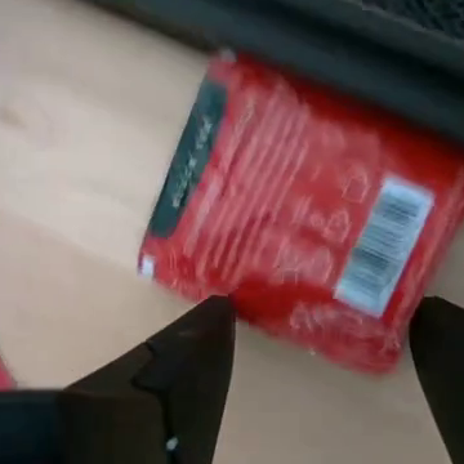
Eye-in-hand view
how far r the fingers from the red packet at column 319, row 195
I need it in inches. Roughly is fine. 1
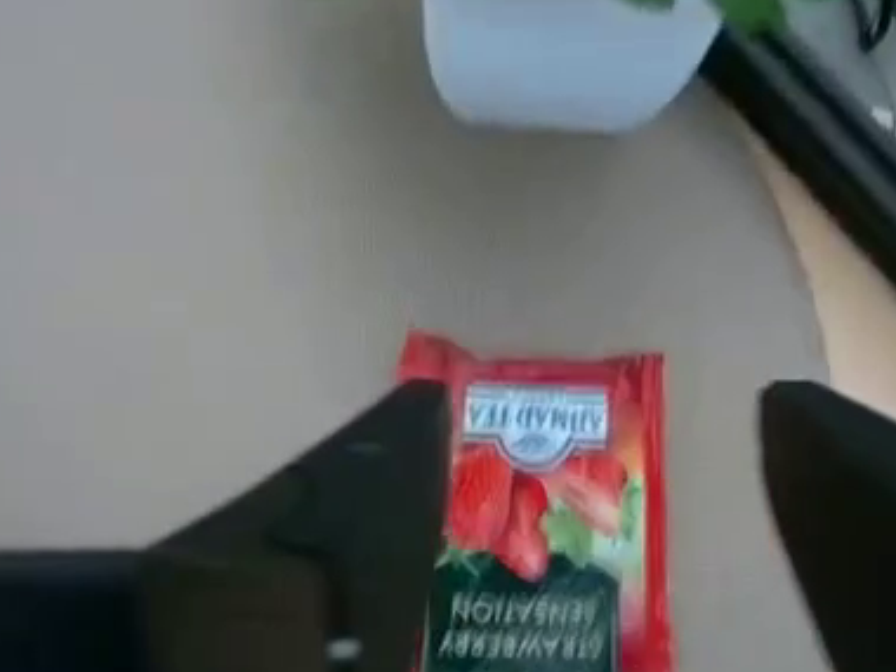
how far r the fingers from the red strawberry tea packet
I need it in inches. Roughly is fine. 3
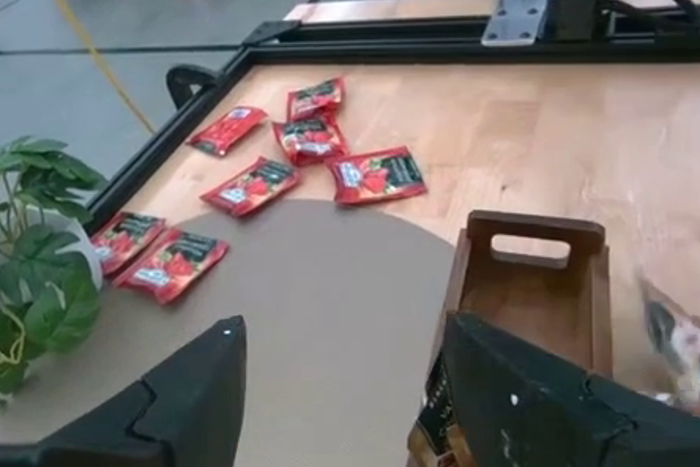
how far r the fingers from the red packet at column 268, row 177
I need it in inches. Roughly is fine. 14
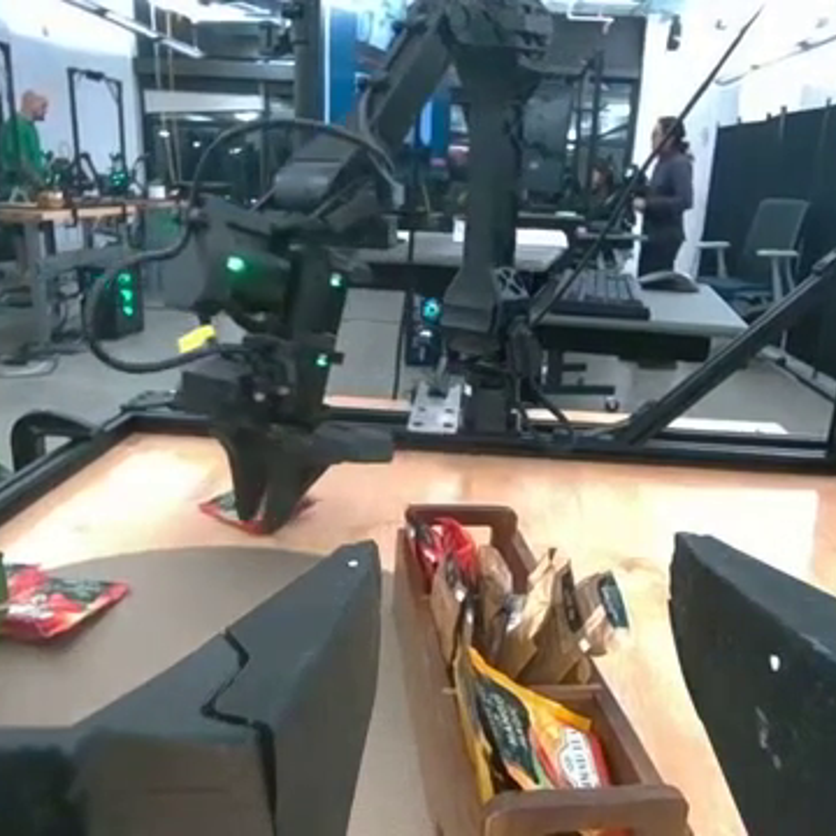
how far r the fingers from the wooden organizer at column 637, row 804
I need it in inches. Roughly is fine. 7
